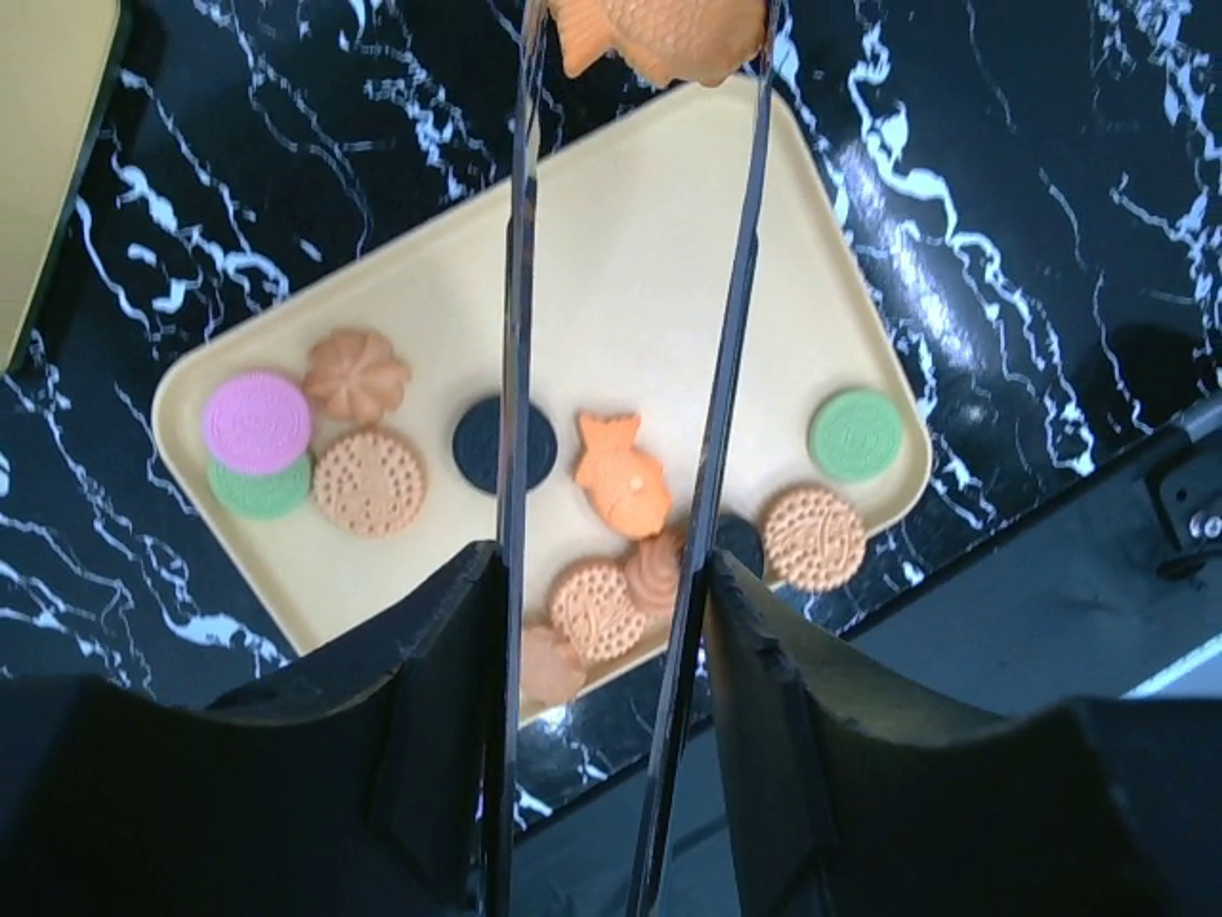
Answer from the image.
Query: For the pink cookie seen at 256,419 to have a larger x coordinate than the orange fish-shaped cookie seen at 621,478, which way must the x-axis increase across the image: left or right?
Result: left
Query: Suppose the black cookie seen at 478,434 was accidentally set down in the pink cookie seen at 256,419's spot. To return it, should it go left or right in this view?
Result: right
